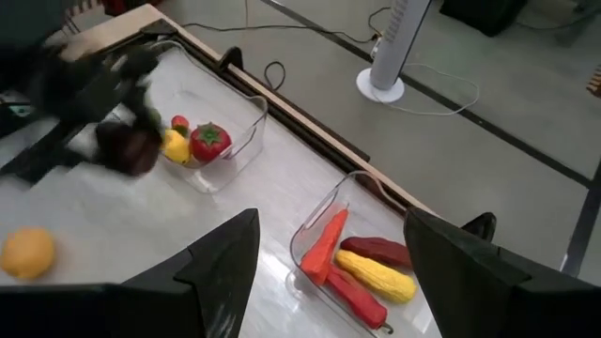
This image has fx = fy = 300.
Measured at the fingertips, my distance to the carrot at column 324, row 244 is 34.2 cm.
